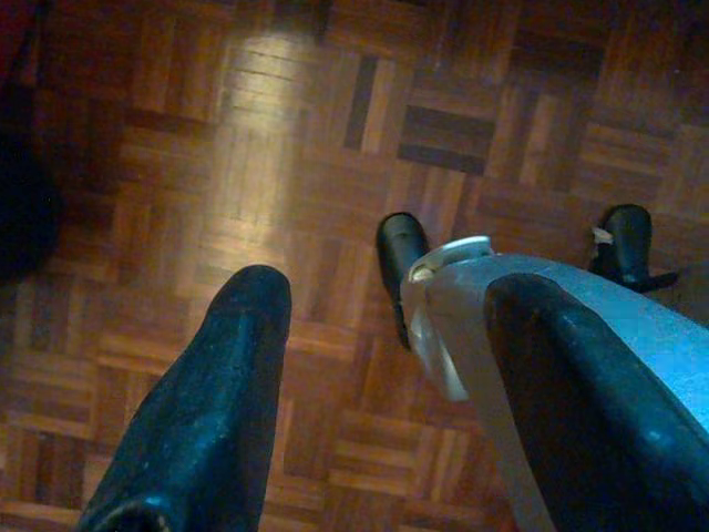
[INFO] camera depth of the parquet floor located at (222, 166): 0.627 m
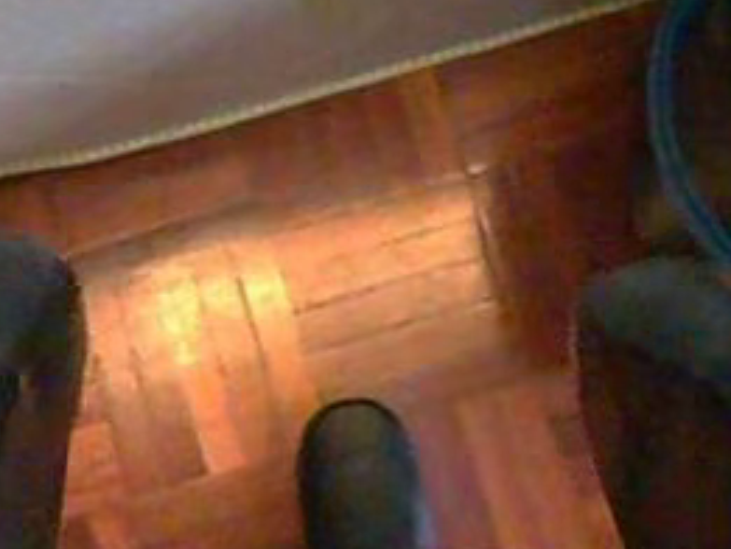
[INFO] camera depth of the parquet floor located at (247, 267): 0.684 m
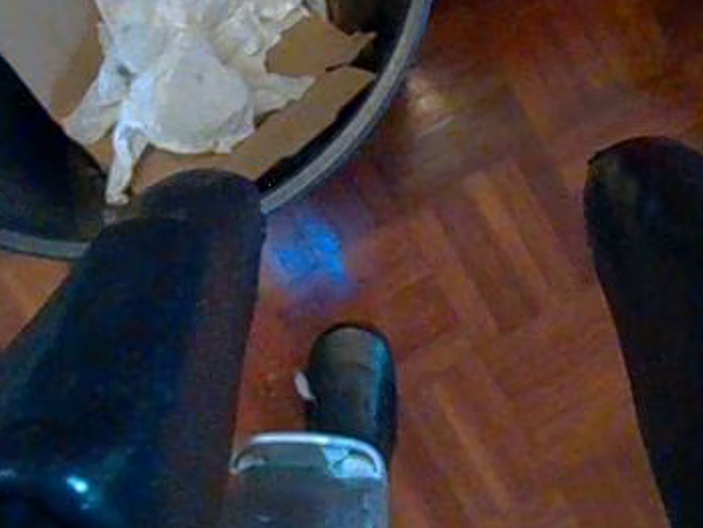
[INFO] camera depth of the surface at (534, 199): 0.637 m
